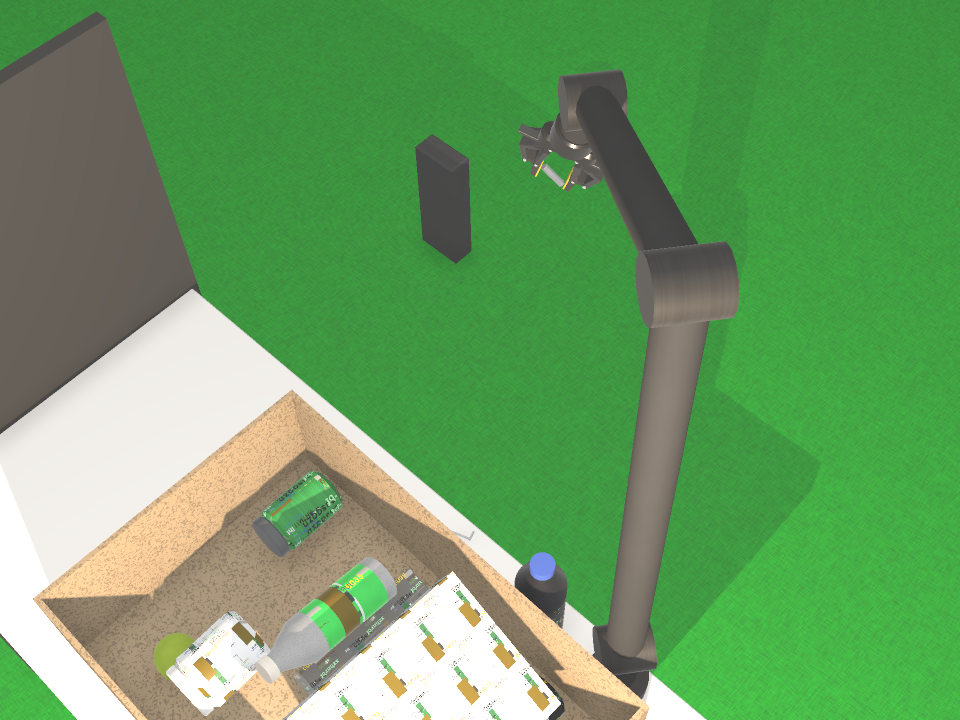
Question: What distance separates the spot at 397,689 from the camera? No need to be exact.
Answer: About 130cm

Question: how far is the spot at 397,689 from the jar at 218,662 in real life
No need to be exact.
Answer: About 24cm

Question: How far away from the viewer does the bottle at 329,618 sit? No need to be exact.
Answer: About 137cm

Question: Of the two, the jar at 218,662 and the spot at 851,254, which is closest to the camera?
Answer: The jar at 218,662

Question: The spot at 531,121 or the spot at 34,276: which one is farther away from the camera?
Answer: The spot at 531,121

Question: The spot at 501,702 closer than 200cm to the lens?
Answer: Yes

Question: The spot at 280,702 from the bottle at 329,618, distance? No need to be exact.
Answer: About 19cm

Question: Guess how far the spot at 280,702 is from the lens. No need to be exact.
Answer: About 149cm

